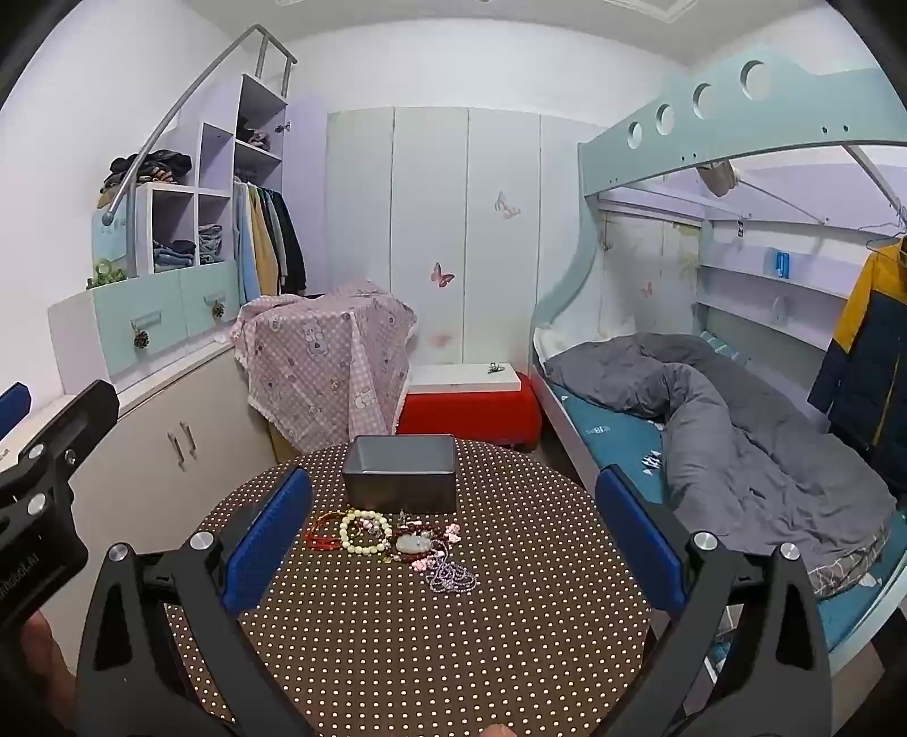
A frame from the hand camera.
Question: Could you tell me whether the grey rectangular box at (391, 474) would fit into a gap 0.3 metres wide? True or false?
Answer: true

